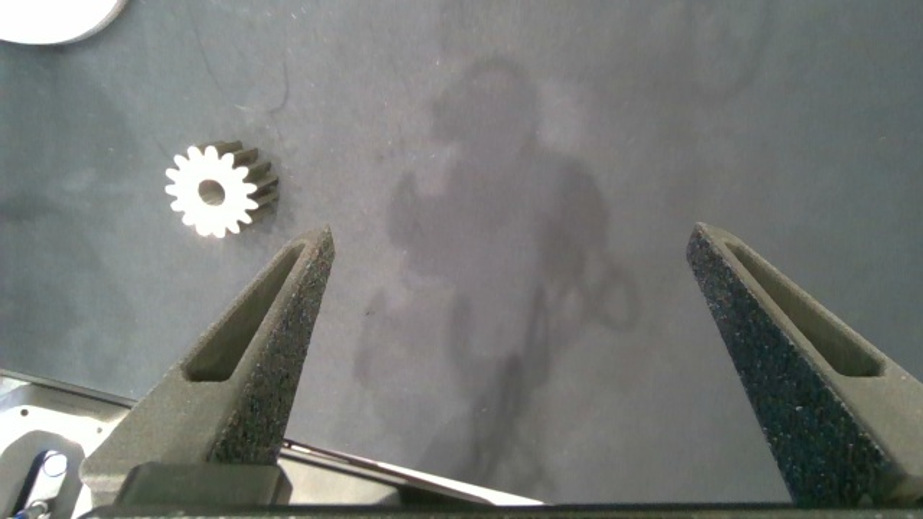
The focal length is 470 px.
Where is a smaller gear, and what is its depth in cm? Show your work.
Location: (222, 188)
Opposite edges: (194, 146), (246, 224)
Span in pixels = √((246 - 194)² + (224 - 146)²) = 94 px
True span ≈ 4.8 cm
Depth = focal length · true span / span in pixels = 470 · 4.8 / 94 = 24.0 cm
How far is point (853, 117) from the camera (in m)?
0.260
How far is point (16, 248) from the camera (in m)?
0.303
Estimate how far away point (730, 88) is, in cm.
25.7
